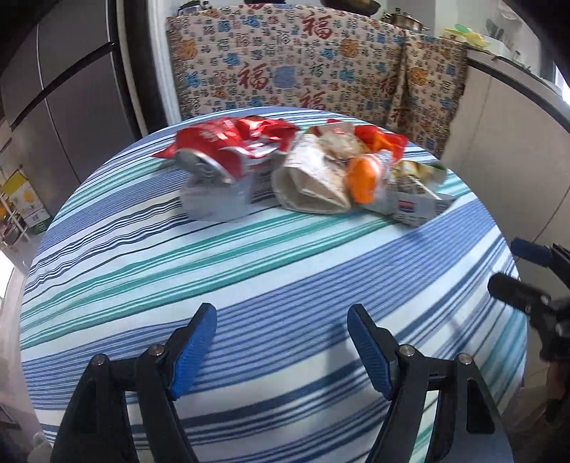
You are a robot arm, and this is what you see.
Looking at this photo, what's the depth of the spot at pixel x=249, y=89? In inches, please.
~27.0 in

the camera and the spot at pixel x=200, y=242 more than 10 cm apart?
Yes

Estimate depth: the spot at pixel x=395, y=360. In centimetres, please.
~6.7 cm

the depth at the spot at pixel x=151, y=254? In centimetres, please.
~16.1 cm

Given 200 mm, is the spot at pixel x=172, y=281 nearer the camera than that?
Yes

